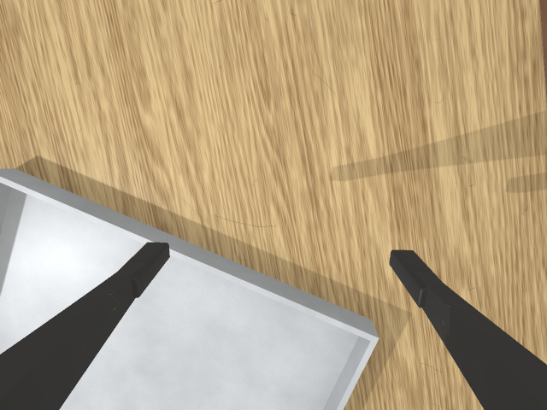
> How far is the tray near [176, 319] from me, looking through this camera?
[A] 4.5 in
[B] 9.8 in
[B]
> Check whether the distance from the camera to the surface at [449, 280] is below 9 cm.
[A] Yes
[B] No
[B]
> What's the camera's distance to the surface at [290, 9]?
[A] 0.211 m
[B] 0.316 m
[A]
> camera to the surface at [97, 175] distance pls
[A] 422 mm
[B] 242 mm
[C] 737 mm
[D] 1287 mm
[B]
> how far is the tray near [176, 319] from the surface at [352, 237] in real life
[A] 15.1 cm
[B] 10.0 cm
[A]
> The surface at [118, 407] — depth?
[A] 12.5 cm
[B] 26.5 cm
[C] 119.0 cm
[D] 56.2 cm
[B]
